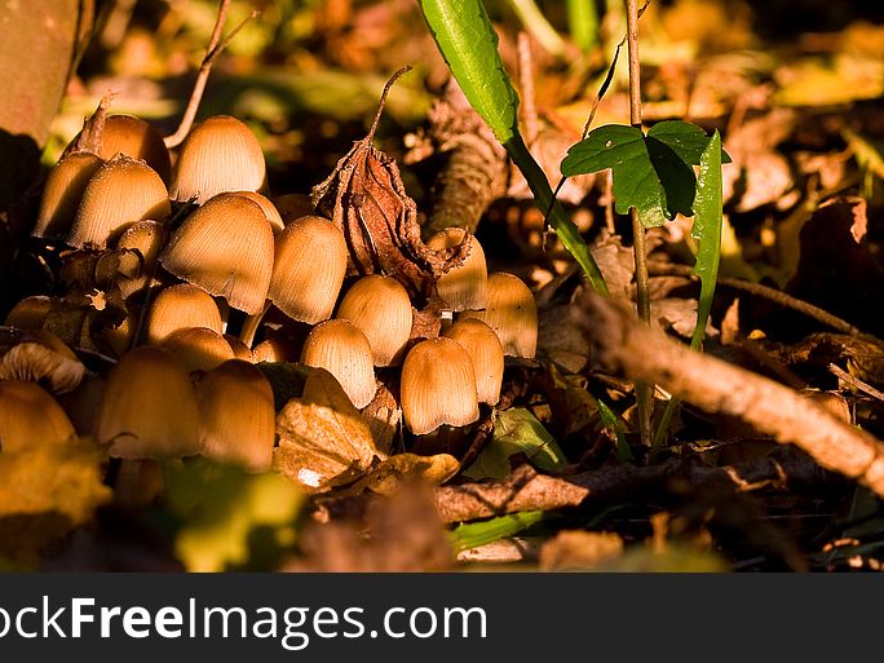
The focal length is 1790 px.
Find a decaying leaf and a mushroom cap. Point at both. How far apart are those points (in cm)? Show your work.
Decaying leaf: at (383, 219), depth: about 38.3 cm
Mushroom cap: at (225, 251), depth: about 35.2 cm
Offset across the image: about 3.0 cm
Depth offset = 38.3 - 35.2 = 3.1 cm
Straight-line distance = sqrt(offset across the image^2 + depth offset^2) = sqrt(3.0^2 + 3.1^2) = 4.3 cm
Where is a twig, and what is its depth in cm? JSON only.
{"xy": [215, 44], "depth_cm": 42.0}
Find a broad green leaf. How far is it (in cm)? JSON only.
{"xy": [482, 69], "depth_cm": 39.0}
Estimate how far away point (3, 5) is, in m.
0.44
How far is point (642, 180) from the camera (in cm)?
35.0
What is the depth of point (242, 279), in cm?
35.5
